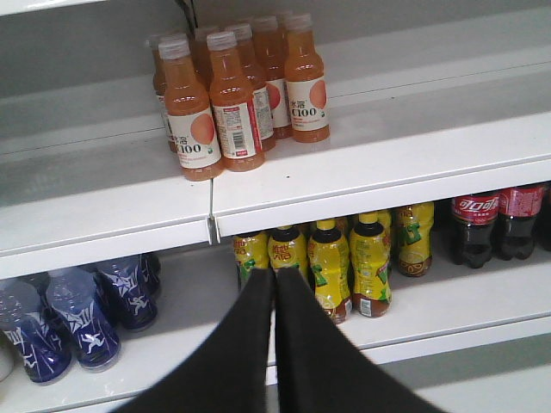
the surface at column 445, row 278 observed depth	808 millimeters
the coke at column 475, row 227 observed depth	774 millimeters
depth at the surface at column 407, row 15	791 millimeters
